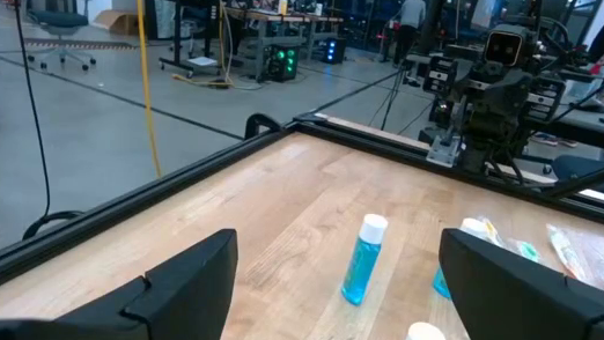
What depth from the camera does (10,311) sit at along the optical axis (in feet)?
0.990

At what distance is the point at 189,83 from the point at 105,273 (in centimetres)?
415.6

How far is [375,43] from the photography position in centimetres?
535.8

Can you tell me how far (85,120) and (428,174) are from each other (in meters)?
2.846

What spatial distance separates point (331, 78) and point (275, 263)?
512.0 cm

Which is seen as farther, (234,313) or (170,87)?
(170,87)

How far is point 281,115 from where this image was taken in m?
3.736

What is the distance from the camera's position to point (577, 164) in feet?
6.115

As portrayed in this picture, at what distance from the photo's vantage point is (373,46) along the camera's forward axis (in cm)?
538.0

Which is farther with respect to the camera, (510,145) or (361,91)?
(361,91)

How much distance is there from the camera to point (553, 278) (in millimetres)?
73

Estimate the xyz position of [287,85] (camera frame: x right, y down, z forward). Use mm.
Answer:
(-188, -1098, 4870)

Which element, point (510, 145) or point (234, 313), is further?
point (510, 145)

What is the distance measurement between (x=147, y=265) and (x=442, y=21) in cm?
127.4

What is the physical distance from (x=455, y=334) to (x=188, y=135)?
2790 millimetres

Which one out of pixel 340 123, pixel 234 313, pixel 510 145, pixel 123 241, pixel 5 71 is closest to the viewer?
pixel 234 313

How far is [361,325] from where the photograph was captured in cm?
34.8

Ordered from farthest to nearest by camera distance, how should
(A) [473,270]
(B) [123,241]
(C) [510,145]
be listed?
(C) [510,145], (B) [123,241], (A) [473,270]

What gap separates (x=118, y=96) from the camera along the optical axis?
11.298ft

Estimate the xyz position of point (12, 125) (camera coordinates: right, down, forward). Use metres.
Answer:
(-2.001, -0.307, 2.570)

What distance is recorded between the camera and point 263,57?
15.664 feet

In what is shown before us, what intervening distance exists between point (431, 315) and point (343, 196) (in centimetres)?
24.1

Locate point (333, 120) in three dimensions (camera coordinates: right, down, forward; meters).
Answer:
(0.076, -0.117, 0.898)
